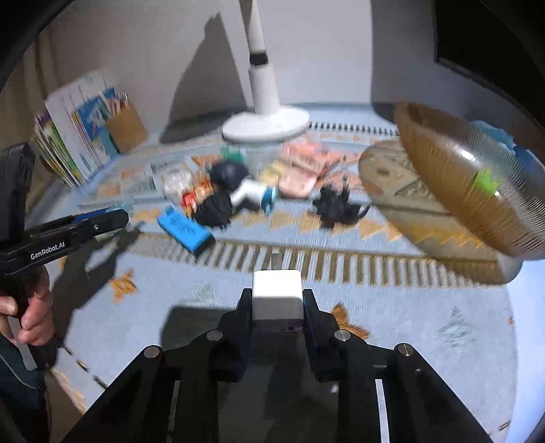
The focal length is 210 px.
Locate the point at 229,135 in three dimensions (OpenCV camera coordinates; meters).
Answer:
(-0.074, -0.173, 0.306)

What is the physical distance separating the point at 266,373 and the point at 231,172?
6.48 inches

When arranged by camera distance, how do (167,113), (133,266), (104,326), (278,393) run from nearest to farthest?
(278,393) < (104,326) < (133,266) < (167,113)

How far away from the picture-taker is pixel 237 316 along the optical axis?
9.1cm

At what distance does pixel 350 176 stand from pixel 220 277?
0.583ft

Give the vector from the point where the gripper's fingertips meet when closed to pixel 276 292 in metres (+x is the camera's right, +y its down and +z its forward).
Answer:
(0.000, -0.010, -0.023)

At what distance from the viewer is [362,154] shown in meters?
0.250

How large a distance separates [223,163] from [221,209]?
46mm

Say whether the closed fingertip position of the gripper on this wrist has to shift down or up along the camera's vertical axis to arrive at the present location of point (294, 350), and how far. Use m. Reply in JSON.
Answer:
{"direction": "down", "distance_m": 0.034}

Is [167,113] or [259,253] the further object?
[167,113]

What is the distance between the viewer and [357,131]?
30.0 cm

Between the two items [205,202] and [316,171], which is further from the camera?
[316,171]

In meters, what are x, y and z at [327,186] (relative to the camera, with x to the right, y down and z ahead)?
(0.049, -0.051, 0.188)

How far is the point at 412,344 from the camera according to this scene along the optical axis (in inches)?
4.23

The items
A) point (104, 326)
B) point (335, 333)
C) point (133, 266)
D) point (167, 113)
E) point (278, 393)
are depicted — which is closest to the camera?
point (335, 333)

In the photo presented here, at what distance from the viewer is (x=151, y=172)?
1.015 feet

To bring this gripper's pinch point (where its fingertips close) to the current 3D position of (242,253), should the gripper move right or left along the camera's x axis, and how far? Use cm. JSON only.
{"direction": "left", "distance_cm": 2.9}

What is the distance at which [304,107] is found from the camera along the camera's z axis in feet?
1.231

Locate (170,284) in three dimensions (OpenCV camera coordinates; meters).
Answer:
(-0.091, 0.038, 0.164)

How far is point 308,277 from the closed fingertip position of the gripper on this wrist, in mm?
36

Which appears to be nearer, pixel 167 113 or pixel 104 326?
pixel 104 326

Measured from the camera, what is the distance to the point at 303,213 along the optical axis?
195 mm

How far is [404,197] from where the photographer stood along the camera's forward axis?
0.192 meters

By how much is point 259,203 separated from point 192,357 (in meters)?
0.148

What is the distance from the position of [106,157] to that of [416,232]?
2.326 ft

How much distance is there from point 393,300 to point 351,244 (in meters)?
0.058

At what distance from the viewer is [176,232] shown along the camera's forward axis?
18.5 cm
